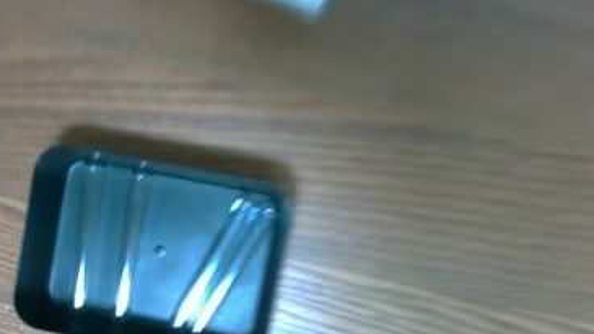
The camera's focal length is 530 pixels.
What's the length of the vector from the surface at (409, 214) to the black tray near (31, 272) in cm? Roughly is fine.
28
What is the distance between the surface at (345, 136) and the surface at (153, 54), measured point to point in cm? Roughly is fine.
15
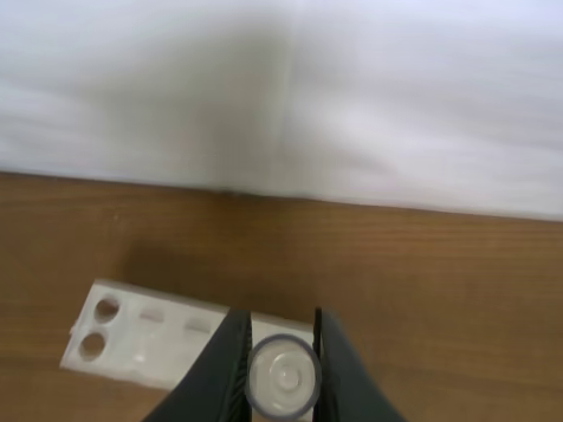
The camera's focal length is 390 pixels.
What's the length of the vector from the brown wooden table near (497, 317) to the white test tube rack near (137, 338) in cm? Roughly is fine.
33
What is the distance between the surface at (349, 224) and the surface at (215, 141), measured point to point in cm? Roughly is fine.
16
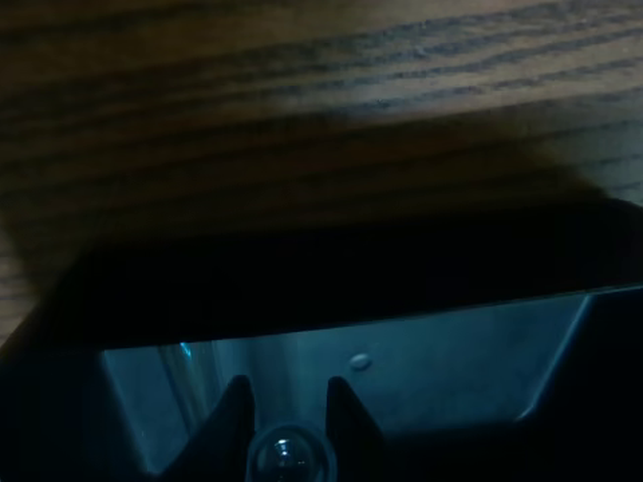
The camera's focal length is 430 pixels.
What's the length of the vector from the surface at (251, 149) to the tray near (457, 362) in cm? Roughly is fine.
11
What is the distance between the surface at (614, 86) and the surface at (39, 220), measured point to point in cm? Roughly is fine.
15
